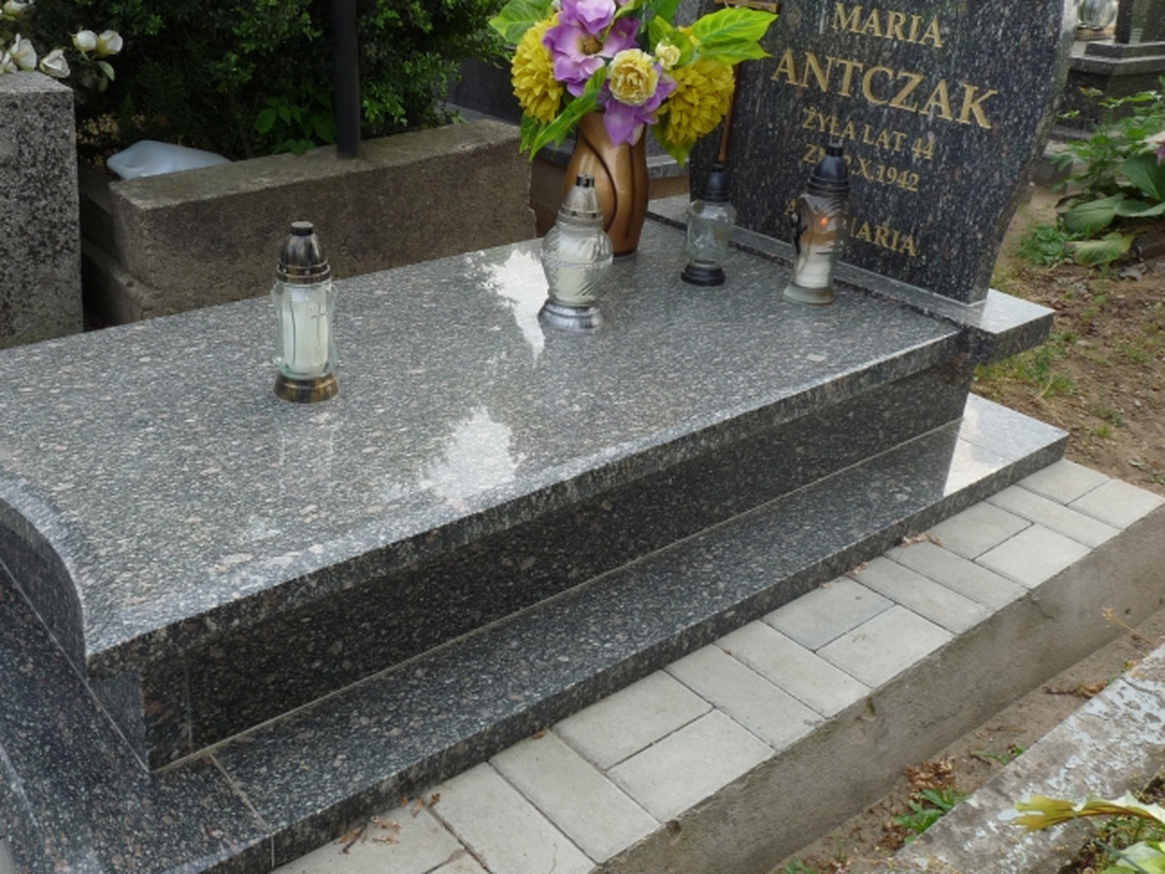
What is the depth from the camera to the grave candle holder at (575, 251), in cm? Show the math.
Edges: (580, 173), (578, 330)
True span across the view ≈ 26.0 cm
Span in the image = √((580 − 578)² + (330 − 173)²) = 157 px
Focal length ≈ 1120 px
Depth = focal length × true span / span in the image = 1120 × 26.0 / 157 = 185.5 cm
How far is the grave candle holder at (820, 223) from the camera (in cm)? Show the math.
Edges: (833, 142), (810, 304)
True span across the view ≈ 30.0 cm
Span in the image = √((833 − 810)² + (304 − 142)²) = 164 px
Depth = focal length × true span / span in the image = 1120 × 30.0 / 164 = 204.9 cm
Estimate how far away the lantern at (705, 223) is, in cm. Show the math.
Edges: (718, 161), (704, 286)
True span across the view ≈ 23.3 cm
Span in the image = √((718 − 704)² + (286 − 161)²) = 126 px
Depth = focal length × true span / span in the image = 1120 × 23.3 / 126 = 207.1 cm
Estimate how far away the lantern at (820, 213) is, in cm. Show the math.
Edges: (834, 142), (809, 304)
True span across the view ≈ 30.1 cm
Span in the image = √((834 − 809)² + (304 − 142)²) = 164 px
Depth = focal length × true span / span in the image = 1120 × 30.1 / 164 = 205.6 cm
